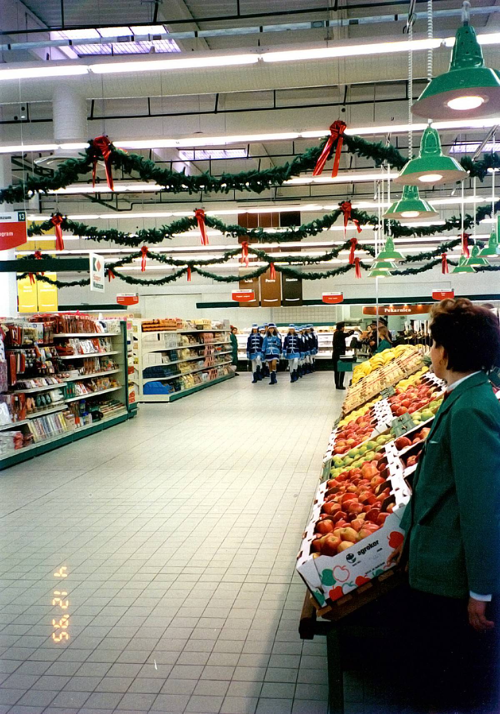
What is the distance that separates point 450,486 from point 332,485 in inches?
62.7

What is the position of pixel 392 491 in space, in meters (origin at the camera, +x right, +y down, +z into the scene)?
(0.63, 0.60, 2.72)

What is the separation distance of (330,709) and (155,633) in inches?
50.4

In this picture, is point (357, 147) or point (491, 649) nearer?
point (491, 649)

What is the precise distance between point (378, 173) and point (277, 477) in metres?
7.38

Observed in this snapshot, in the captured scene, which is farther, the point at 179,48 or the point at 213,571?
the point at 179,48

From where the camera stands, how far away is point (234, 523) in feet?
17.1

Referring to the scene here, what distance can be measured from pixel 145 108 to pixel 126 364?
5604mm

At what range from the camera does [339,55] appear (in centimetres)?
752

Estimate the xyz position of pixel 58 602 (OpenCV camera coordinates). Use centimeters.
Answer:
(-118, 151, 375)

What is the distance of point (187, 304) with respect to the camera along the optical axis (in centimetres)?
2720

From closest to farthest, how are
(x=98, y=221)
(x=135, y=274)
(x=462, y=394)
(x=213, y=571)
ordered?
1. (x=462, y=394)
2. (x=213, y=571)
3. (x=98, y=221)
4. (x=135, y=274)

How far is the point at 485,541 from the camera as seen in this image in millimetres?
1878

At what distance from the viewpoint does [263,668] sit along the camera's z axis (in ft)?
9.68

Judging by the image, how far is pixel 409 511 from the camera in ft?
7.31

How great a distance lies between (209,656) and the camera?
3072 millimetres

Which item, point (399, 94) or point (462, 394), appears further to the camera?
point (399, 94)

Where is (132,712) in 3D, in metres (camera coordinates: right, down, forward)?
(-0.50, 1.53, 2.62)

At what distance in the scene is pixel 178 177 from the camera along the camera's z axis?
9125 millimetres

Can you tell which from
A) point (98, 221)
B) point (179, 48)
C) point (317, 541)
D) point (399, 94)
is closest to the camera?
point (317, 541)

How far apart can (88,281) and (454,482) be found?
63.8 ft

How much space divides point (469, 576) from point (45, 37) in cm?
1112

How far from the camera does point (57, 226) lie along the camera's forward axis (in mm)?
11930
